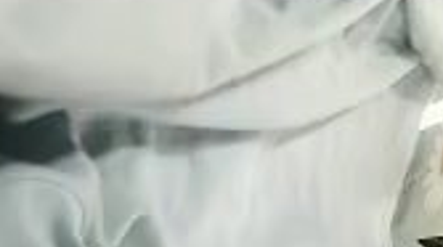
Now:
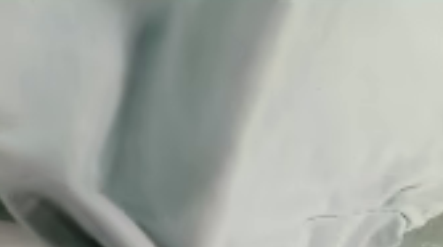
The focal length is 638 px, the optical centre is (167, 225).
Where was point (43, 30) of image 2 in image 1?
out of view
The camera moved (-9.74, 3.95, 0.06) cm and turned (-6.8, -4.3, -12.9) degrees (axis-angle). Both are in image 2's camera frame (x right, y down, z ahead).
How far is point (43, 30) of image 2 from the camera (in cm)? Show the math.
In image 1: out of view, so can't triangulate
Depth ≈ 12.9 cm
